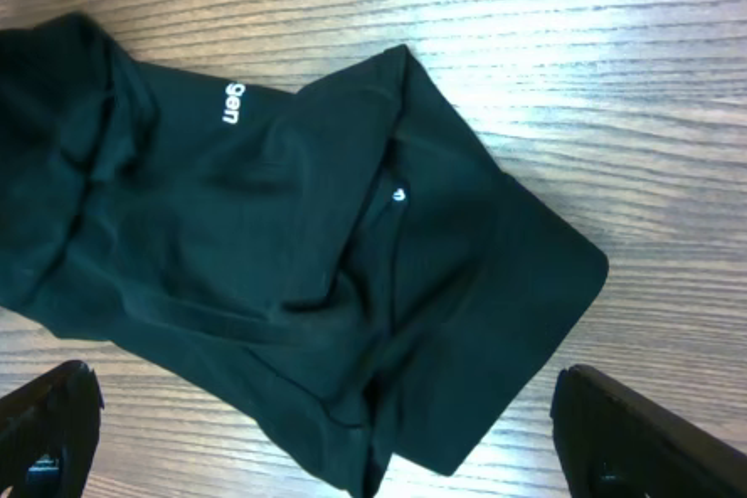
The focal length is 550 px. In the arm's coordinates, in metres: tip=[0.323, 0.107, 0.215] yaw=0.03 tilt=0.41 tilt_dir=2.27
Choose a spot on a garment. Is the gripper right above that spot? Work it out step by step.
Garment: at (298, 243)
Where the gripper would land: (428, 219)
Offset right in the picture: about -0.068 m
Offset up in the picture: about -0.014 m
Picture right, in the arm's axes = (cos(yaw), sin(yaw)) = (cos(0.03), sin(0.03)) = (1.000, 0.030)
Picture up, in the arm's axes = (-sin(yaw), cos(yaw)) = (-0.030, 1.000)
Move = offset right * picture right + offset up * picture up = -0.068 * (1.000, 0.030) + (-0.014) * (-0.030, 1.000) = (-0.068, -0.016) m
New position = tip + move = (0.323, 0.107) + (-0.068, -0.016) = (0.255, 0.091) m
Length of the move = sqrt((-0.068)^2 + (-0.016)^2) = 0.070 m
Lined up (within 0.02 m)? 0.070 >= 0.02, so no
